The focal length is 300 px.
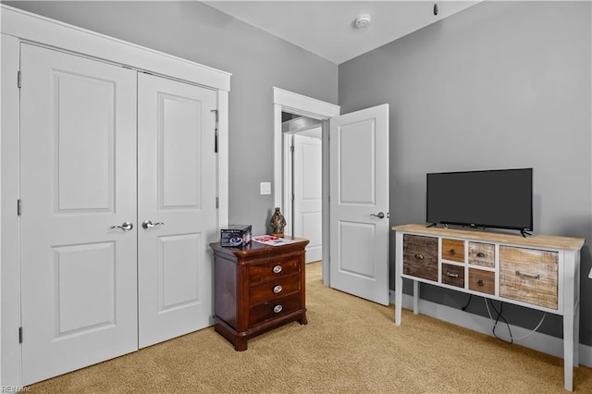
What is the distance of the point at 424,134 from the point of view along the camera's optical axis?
9.73 ft

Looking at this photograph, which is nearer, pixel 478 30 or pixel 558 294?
pixel 558 294

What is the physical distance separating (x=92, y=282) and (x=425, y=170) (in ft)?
9.57

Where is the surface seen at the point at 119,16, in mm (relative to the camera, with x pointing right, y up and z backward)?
(-1257, 1290, -2164)

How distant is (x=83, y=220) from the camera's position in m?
2.01

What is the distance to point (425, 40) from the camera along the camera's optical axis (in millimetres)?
2936

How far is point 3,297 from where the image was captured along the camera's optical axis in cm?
174

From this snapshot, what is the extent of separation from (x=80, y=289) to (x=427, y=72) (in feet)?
11.1

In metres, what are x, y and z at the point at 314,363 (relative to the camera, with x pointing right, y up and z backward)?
(0.13, -1.13, -2.07)

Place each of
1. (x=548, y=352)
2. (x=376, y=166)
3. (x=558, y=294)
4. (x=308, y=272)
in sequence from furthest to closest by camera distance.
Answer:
(x=308, y=272), (x=376, y=166), (x=548, y=352), (x=558, y=294)

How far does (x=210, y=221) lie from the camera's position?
2.62 m

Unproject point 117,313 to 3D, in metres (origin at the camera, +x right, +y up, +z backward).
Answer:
(-1.27, -0.83, -2.15)

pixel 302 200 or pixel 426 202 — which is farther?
pixel 302 200

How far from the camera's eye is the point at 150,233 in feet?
7.54

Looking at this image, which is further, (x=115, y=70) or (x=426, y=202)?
(x=426, y=202)

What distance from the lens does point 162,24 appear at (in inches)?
93.1

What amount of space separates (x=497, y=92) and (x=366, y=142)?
1.18 m

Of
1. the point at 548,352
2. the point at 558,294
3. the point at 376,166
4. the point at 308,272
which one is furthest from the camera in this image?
the point at 308,272

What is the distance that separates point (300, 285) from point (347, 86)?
2.43m

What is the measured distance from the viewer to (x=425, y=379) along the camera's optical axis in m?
1.89

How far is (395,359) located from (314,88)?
2795 millimetres

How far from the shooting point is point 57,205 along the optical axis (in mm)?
1925

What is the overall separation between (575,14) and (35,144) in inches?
145
